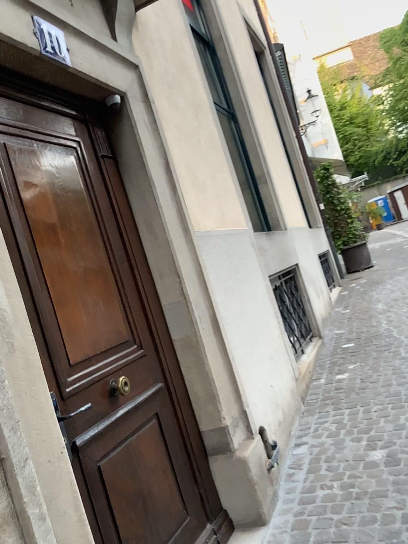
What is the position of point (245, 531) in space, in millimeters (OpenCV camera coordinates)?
(204, 1272, 2611)

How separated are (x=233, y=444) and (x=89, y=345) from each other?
1.05 metres

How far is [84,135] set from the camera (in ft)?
8.39

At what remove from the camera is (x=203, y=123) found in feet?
13.0

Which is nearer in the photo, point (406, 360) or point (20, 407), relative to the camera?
point (20, 407)

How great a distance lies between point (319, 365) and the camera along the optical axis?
490cm

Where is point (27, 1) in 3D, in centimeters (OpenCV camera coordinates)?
(-70, -107, 208)

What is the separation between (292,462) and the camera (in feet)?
10.5

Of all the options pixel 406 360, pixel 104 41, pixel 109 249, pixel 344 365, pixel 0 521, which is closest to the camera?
pixel 0 521

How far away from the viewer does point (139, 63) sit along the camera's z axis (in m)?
2.97

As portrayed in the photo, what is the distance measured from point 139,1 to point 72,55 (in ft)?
2.95

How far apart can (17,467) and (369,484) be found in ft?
6.52

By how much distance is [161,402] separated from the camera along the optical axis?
2517 millimetres

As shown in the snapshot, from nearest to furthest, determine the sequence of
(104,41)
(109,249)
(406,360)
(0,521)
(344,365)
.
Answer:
(0,521) < (109,249) < (104,41) < (406,360) < (344,365)

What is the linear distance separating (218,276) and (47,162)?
1.39 metres

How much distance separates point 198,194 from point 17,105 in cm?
146

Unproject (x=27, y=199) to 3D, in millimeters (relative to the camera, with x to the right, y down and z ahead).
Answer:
(-682, -280, 2038)

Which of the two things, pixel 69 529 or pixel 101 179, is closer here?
pixel 69 529

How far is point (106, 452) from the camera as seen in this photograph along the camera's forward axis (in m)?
2.05

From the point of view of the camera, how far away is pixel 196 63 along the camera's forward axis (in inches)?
169

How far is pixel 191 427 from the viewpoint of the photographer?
8.84 feet

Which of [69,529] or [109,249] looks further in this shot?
[109,249]

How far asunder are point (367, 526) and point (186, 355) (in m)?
1.14
